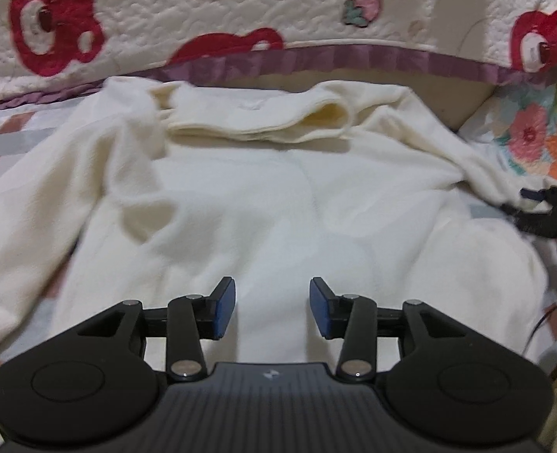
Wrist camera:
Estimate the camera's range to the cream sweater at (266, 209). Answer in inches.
10.7
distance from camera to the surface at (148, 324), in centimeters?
8.8
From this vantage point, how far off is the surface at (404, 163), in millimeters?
372
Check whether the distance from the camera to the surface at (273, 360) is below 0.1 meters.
no
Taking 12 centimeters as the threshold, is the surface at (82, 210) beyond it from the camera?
yes
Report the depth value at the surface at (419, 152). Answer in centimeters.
39.0
